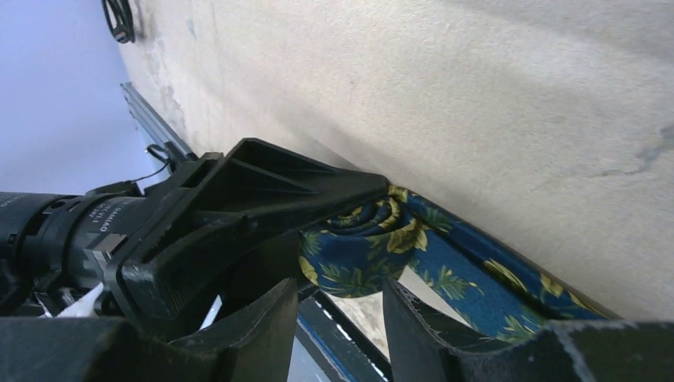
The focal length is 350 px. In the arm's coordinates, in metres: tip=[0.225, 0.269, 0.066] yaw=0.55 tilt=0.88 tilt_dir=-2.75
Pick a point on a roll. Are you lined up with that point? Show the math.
Roll: at (358, 243)
Spot straight below the gripper: (406, 235)
Error right in the image ≈ -0.008 m
Error up in the image ≈ 0.005 m, after correcting for the viewing angle (in raw pixels, the point is below the landing spot)
Image right, in the arm's axes = (cos(yaw), sin(yaw)) = (cos(0.55), sin(0.55)) = (0.853, 0.523)
Image up, in the arm's axes = (-sin(yaw), cos(yaw)) = (-0.523, 0.853)
Move = error right × image right + error up × image up = -0.008 × (0.853, 0.523) + 0.005 × (-0.523, 0.853) = (-0.009, 0.000) m
Goal = tip + move = (0.225, 0.269) + (-0.009, 0.000) = (0.216, 0.269) m
Distance to move = √((-0.009)² + 0.000²) = 0.009 m
Lined up (within 0.02 m)? 0.009 < 0.02, so yes
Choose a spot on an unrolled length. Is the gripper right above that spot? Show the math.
Unrolled length: at (485, 274)
Spot straight below the gripper: (406, 235)
Error right in the image ≈ 0.039 m
Error up in the image ≈ -0.001 m
Image right, in the arm's axes = (cos(yaw), sin(yaw)) = (cos(0.55), sin(0.55)) = (0.853, 0.523)
Image up, in the arm's axes = (-sin(yaw), cos(yaw)) = (-0.523, 0.853)
Move = error right × image right + error up × image up = 0.039 × (0.853, 0.523) + (-0.001) × (-0.523, 0.853) = (0.034, 0.020) m
Goal = tip + move = (0.225, 0.269) + (0.034, 0.020) = (0.259, 0.289) m
Distance to move = √(0.034² + 0.020²) = 0.039 m
Lined up (within 0.02 m)? 0.039 ≥ 0.02, so no
